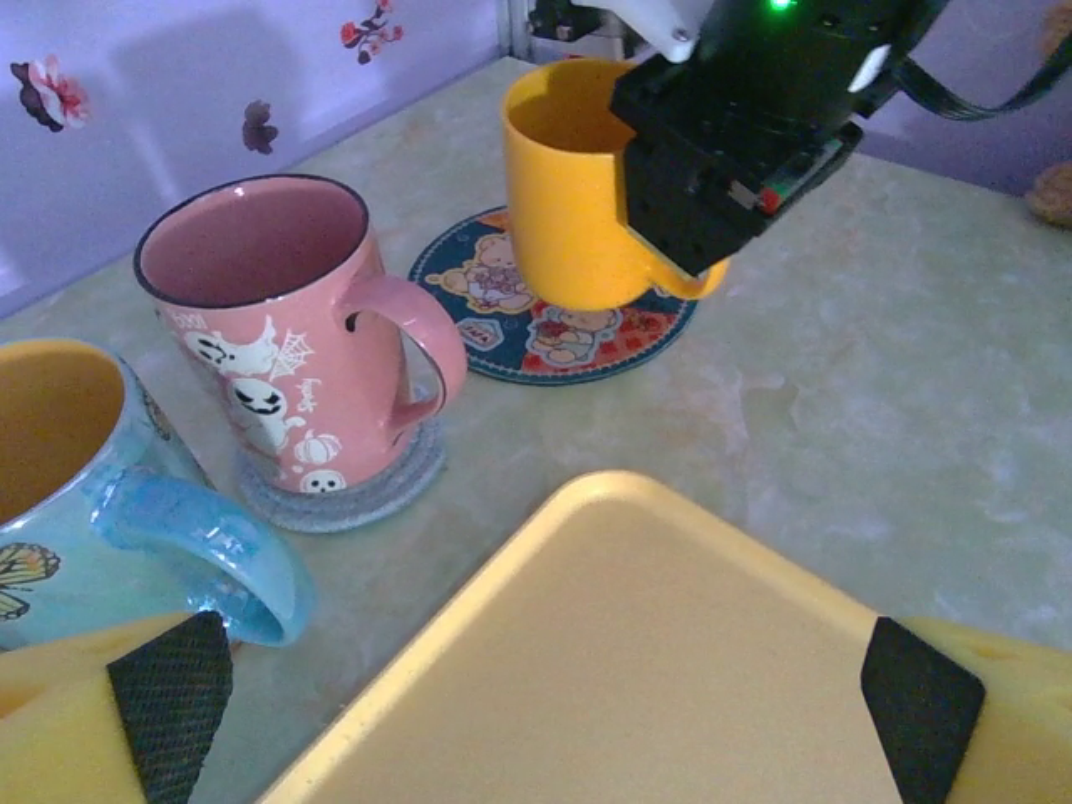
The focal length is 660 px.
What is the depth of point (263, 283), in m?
0.29
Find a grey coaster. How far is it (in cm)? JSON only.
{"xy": [362, 498], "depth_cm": 30.6}
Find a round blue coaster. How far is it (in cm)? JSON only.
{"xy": [577, 344], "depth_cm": 37.5}
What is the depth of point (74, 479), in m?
0.18
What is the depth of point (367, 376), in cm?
26.6
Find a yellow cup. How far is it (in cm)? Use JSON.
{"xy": [570, 191], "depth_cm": 27.5}
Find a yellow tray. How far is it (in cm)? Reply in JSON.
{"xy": [637, 639], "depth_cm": 25.9}
